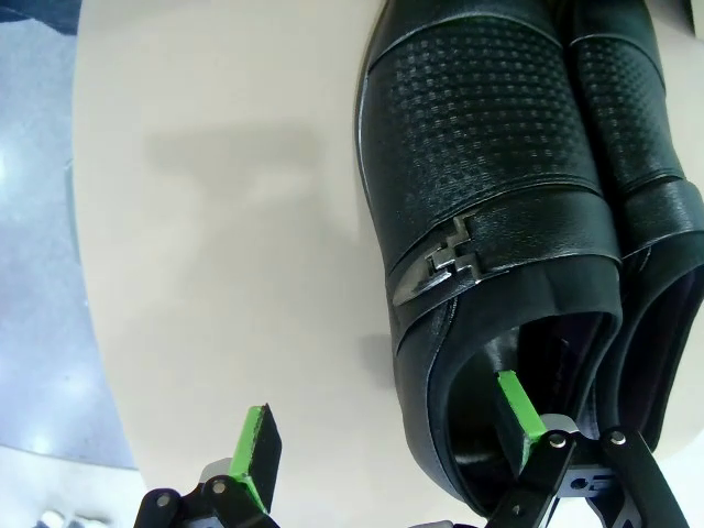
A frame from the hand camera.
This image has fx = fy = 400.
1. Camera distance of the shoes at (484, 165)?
123 mm
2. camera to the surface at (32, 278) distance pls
935 mm
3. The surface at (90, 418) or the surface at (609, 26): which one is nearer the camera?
The surface at (609, 26)
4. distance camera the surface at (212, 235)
178 mm
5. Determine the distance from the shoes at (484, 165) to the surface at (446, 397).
81 mm
